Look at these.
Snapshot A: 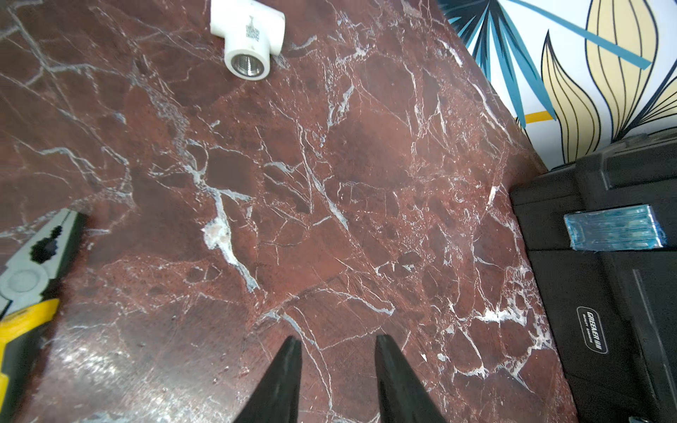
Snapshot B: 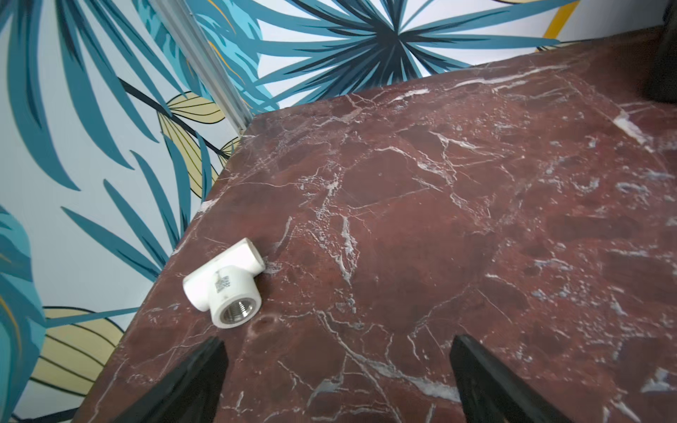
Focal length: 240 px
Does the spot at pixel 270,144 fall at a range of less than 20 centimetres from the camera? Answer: No.
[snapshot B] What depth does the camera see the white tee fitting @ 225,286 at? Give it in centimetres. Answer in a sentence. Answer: From where the picture was taken, the white tee fitting @ 225,286 is about 19.0 centimetres away.
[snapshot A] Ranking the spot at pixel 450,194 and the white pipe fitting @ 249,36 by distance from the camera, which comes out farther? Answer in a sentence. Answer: Seen from the camera, of the spot at pixel 450,194 and the white pipe fitting @ 249,36 the further one is the spot at pixel 450,194.
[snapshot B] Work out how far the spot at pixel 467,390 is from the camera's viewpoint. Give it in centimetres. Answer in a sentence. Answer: The spot at pixel 467,390 has a depth from the camera of 8.4 centimetres.
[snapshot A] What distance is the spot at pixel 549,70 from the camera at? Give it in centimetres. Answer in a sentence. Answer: From the lens, the spot at pixel 549,70 is about 37.7 centimetres away.
